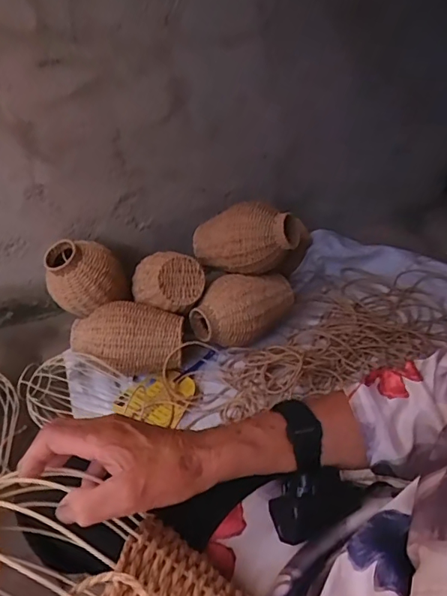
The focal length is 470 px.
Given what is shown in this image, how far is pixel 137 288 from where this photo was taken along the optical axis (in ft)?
4.055

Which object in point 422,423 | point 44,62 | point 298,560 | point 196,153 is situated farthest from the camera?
point 196,153

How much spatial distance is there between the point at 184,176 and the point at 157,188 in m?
0.096

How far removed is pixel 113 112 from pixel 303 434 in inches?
38.42

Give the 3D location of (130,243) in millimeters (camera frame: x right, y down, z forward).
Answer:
(-264, -154, 1336)

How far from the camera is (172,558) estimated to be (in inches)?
12.79

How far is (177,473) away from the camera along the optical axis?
0.330 m

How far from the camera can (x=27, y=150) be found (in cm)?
107.3

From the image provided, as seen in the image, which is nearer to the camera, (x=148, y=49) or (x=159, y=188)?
(x=148, y=49)

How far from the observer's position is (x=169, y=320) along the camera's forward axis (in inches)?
45.09

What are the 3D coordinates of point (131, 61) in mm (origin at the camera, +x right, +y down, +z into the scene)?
(-208, -535, 1072)

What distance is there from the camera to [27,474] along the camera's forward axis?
1.125 feet

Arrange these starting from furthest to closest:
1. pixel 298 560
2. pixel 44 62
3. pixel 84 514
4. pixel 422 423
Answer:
pixel 44 62 → pixel 422 423 → pixel 298 560 → pixel 84 514

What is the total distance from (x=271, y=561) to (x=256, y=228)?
0.865 meters

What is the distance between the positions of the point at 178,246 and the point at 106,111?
1.612 feet

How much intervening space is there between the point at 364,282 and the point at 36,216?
960mm

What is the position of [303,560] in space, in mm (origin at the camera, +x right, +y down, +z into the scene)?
(58, 191, 344)

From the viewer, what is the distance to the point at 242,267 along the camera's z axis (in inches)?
46.95

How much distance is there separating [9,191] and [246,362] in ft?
2.318

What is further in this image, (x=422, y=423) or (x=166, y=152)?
(x=166, y=152)

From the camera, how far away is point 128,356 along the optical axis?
109.8 centimetres

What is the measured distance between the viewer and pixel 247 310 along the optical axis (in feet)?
3.796

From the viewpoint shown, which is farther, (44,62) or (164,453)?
(44,62)
